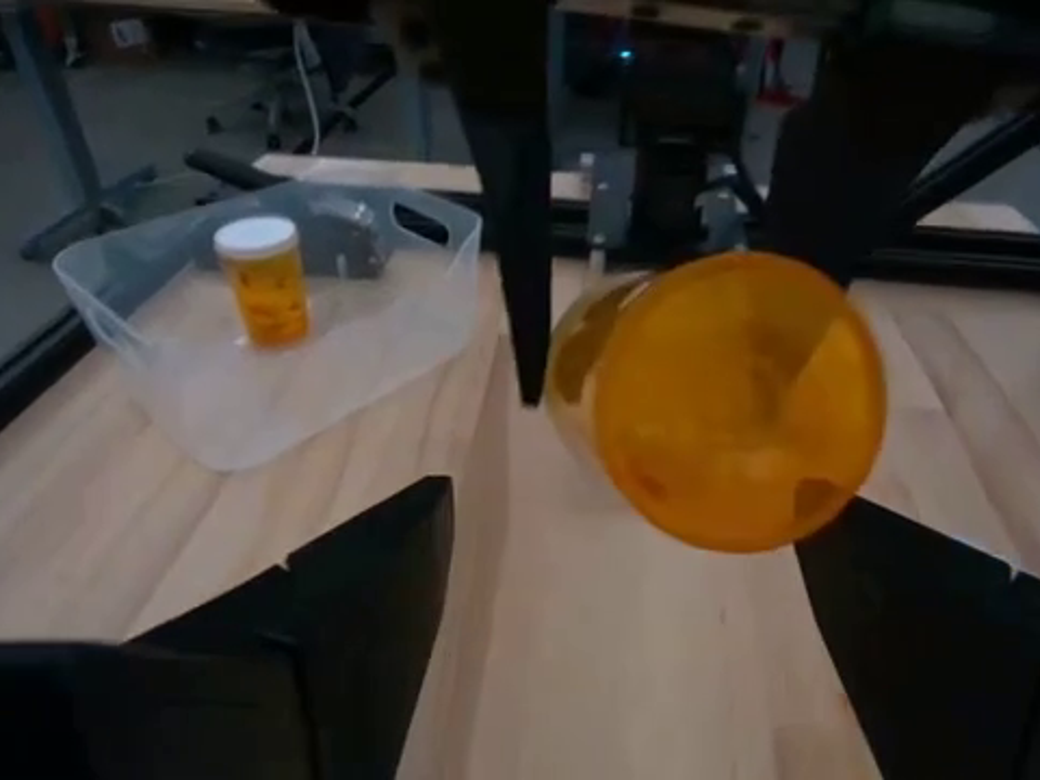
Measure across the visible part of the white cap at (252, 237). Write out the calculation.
Real span ~ 4.6 cm
Edges: (215, 237), (295, 237)
Span in pixels = 295 - 215 = 80 px
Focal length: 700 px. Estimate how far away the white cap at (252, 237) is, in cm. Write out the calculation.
Distance from the camera = focal length * real span / span in pixels = 700 * 4.6 / 80 = 40.2 cm
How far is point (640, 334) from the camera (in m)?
0.091
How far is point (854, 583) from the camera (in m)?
0.089
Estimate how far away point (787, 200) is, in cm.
14.8
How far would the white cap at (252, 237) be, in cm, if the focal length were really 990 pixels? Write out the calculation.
Distance from the camera = focal length * real span / span in pixels = 990 * 4.6 / 80 = 56.9 cm
